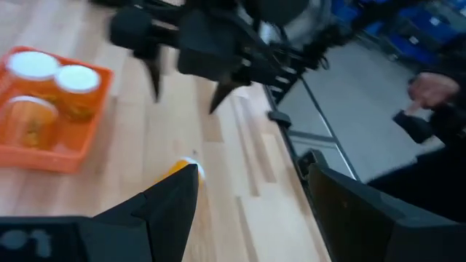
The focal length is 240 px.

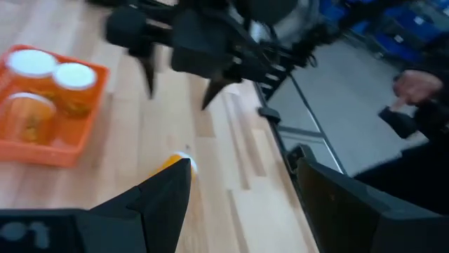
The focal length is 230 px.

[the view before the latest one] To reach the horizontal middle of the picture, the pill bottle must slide right.
